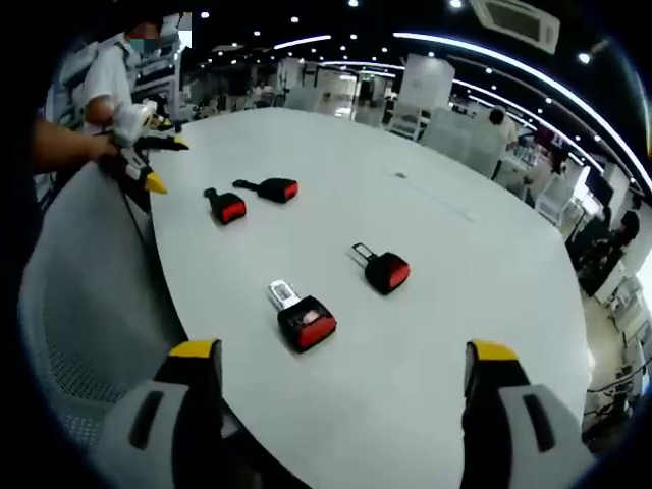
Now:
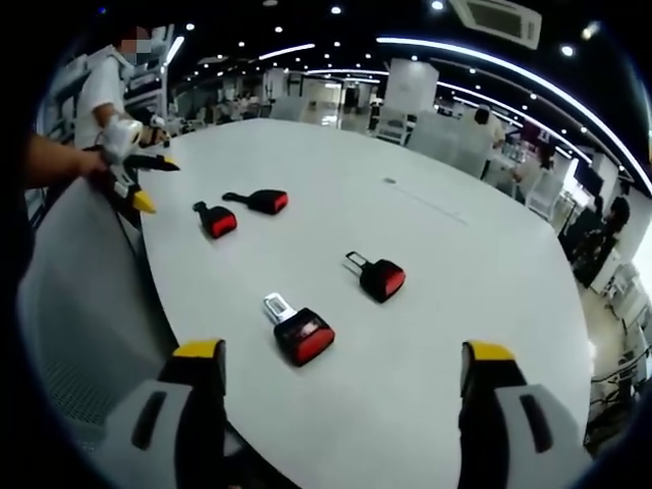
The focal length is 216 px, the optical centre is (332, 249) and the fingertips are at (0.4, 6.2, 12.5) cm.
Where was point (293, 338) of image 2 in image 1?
[295, 325]
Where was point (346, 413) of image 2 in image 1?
[344, 403]
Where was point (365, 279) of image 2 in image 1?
[369, 271]
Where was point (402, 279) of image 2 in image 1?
[407, 273]
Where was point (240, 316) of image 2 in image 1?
[245, 302]
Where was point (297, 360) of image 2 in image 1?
[299, 346]
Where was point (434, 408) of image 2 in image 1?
[434, 405]
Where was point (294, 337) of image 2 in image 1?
[297, 324]
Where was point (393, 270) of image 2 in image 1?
[398, 263]
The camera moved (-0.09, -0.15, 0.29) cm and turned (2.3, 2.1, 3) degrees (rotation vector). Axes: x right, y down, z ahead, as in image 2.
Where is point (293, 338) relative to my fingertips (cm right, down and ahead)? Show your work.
Same point in image 1: (295, 325)
Lens distortion: small
With the camera's turn undone = (295, 325) rotated by (-2.3, -2.1, -3) degrees = (291, 338)
Parallax in x = 291 - 293 = -2 px, too small to triangulate
Depth ~ 19.0 cm
Right of the camera ~ -3.8 cm
Down from the camera ~ 8.5 cm
From the fingertips = (right, down, depth) - fingertips = (-3.8, 8.5, 19.0) - (0.4, 6.2, 12.5) = (-4.2, 2.3, 6.5) cm
Between the fingers? no
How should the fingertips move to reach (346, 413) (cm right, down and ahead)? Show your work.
Same point in image 1: (344, 403)
Lens distortion: too large to triangulate
Depth ~ 15.8 cm
Right of the camera ~ 1.3 cm
Down from the camera ~ 15.2 cm
From the fingertips = (right, down, depth) - fingertips = (1.3, 15.2, 15.8) - (0.4, 6.2, 12.5) = (0.9, 9.0, 3.3) cm
Between the fingers? no
